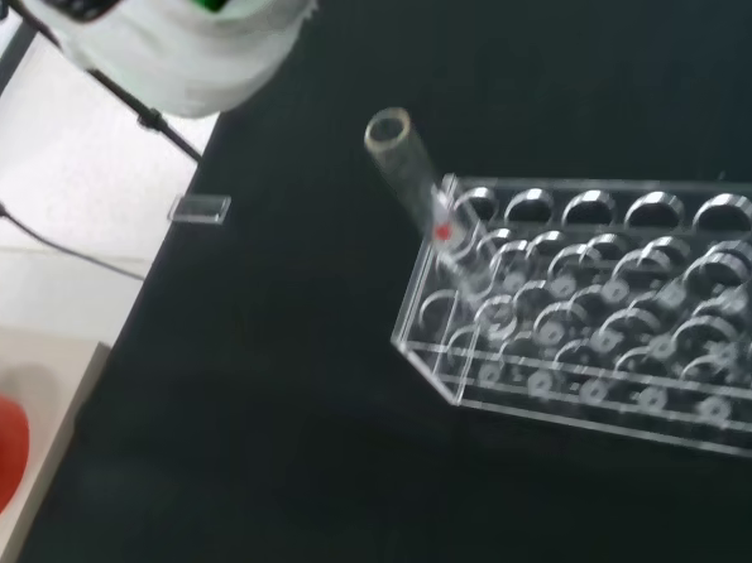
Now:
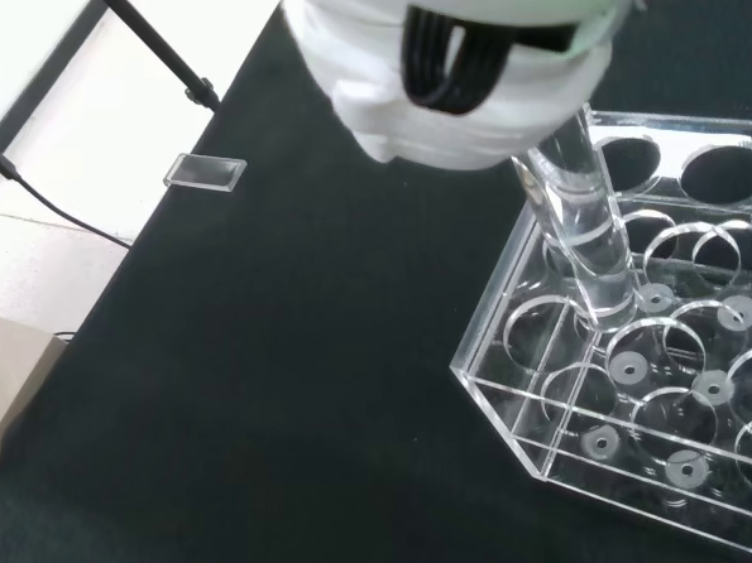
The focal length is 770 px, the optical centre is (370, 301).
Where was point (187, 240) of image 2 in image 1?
[194, 265]
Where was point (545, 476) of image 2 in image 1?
[458, 402]
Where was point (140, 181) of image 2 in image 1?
[92, 196]
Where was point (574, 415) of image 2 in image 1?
[473, 360]
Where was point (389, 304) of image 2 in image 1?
[349, 300]
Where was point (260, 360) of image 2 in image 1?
[262, 346]
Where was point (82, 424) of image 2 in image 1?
[136, 405]
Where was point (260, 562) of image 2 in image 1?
[281, 477]
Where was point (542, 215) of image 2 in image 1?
[434, 246]
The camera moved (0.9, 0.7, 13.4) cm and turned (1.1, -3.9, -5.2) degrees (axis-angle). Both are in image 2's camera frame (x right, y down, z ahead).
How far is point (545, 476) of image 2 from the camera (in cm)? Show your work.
Match in image 1: (458, 402)
Lens distortion: small
Without the rotation = (458, 402) rotated by (-1.1, 3.9, 5.2) degrees = (501, 428)
Shift in y = 428 - 476 = -48 px
Pixels from centre = 428 - 301 = 127 px
Depth = (focal length × move down - pixels from centre × move ahead) / shift = (770 × 0.7 - 127 × 13.4) / (-48) = (539 - 1701.8) / (-48) = -1162.8 / (-48) = 24.2 cm
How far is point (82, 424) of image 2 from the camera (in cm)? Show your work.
Match in image 1: (136, 405)
Lens distortion: small
Without the rotation = (136, 405) rotated by (-1.1, 3.9, 5.2) degrees = (183, 399)
Shift in x = 183 - 82 = 101 px
Pixels from centre = 183 - 370 = -187 px
Depth = (focal length × move right - pixels from centre × move ahead) / shift = (770 × 0.9 - (-187) × 13.4) / 101 = (693 - (-2505.8)) / 101 = 3198.8 / 101 = 31.7 cm
